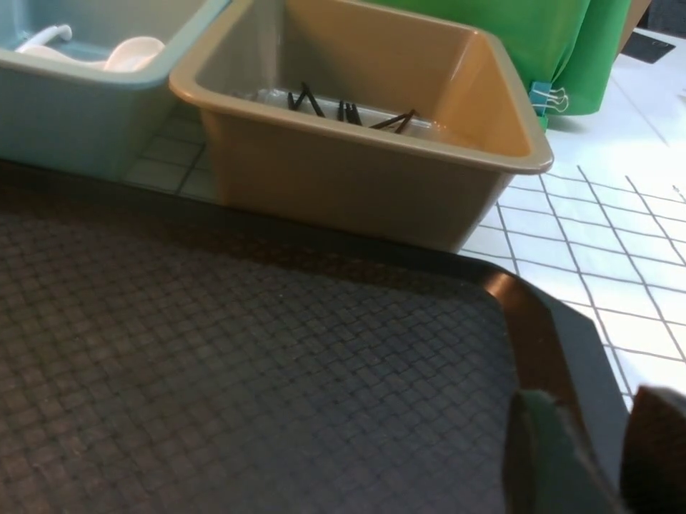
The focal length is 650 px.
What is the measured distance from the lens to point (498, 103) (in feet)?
1.630

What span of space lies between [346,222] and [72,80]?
181 millimetres

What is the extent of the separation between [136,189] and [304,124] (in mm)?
123

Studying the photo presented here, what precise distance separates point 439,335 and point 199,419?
0.482ft

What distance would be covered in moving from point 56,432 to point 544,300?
0.269 metres

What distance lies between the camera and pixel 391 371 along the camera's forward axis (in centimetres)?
33.8

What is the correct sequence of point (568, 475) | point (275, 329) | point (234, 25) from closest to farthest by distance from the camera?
point (568, 475) → point (275, 329) → point (234, 25)

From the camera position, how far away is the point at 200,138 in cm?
52.2

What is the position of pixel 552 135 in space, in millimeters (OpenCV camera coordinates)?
(224, -131, 694)

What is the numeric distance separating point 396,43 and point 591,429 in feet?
1.386

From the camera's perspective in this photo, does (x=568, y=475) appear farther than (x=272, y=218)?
No

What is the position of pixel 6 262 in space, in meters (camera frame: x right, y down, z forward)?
(-0.181, 0.003, 0.355)

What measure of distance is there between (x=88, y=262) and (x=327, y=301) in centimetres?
13.5

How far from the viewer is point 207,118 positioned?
14.83 inches

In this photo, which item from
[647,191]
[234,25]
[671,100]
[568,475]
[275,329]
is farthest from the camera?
[671,100]

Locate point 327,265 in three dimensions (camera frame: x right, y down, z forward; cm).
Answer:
(-1.0, 0.6, 40.5)

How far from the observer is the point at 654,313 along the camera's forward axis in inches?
17.66

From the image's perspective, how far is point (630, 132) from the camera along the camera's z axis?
74.1cm

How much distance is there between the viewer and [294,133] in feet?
1.225

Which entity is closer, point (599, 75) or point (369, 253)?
point (369, 253)

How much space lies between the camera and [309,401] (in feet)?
1.019

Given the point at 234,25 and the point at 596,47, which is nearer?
the point at 234,25

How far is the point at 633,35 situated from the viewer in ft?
3.809
